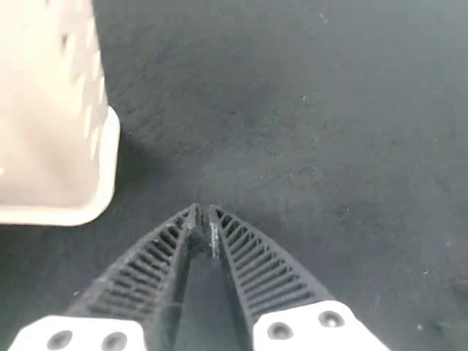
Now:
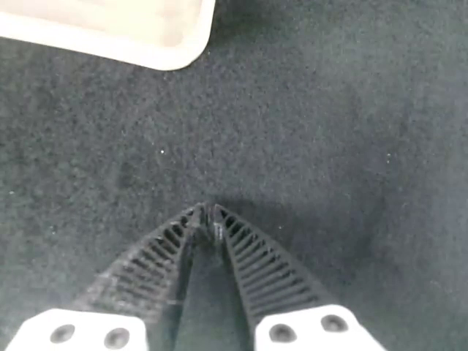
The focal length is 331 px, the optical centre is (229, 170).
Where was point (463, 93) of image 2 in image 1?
[317, 193]
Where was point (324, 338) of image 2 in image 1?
on the gripper
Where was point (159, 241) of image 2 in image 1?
on the gripper
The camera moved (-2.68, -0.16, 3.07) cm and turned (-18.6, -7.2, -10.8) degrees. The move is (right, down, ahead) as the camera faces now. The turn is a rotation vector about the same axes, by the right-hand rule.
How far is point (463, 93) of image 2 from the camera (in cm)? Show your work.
Same point in image 1: (317, 193)
Lens distortion: small
Corrected for the turn = (317, 193) rotated by (18.6, 7.2, 10.8) degrees = (370, 105)
Parallax in x = 370 − 463 = -93 px
Pixels from centre = 370 − 229 = 141 px
Depth = (focal length × move right − pixels from centre × move ahead) ÷ parallax = (331 × (-2.68) − 141 × 3.07) ÷ (-93) = (-887.08 − 432.87) ÷ (-93) = -1319.95 ÷ (-93) = 14.2 cm
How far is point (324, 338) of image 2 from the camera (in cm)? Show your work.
Same point in image 1: it moves with the camera, so can't triangulate
Estimated depth ≈ 7.1 cm
